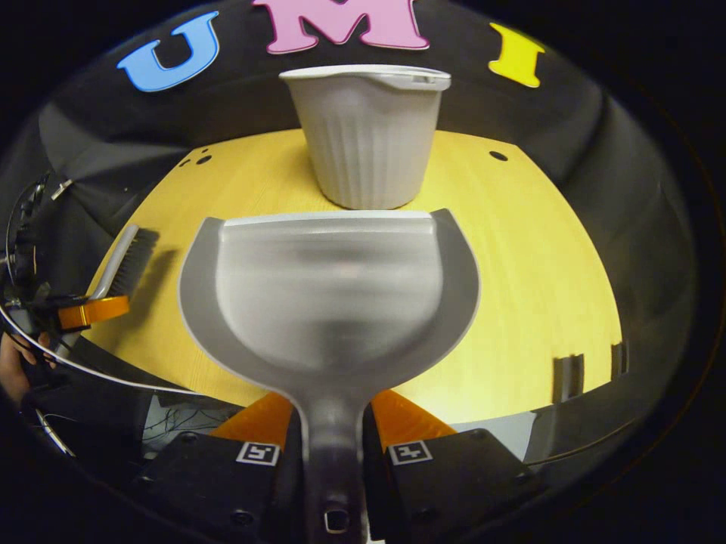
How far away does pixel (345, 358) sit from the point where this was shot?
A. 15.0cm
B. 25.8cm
A
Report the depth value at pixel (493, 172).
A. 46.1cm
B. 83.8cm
A
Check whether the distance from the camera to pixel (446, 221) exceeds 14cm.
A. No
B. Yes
B
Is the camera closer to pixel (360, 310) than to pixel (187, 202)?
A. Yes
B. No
A
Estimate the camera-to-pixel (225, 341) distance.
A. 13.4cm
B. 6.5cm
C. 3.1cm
A
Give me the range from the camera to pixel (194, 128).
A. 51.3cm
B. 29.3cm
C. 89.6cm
A
